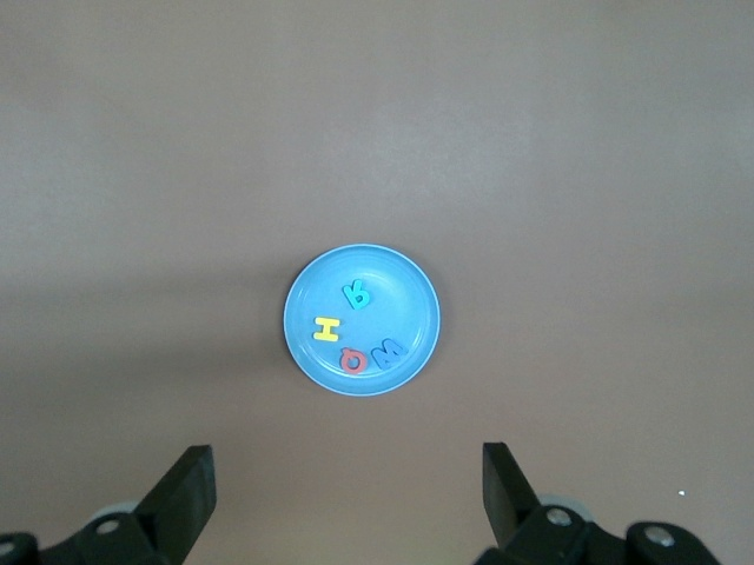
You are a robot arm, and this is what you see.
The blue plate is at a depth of 590 millimetres.
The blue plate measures 196 millimetres across.
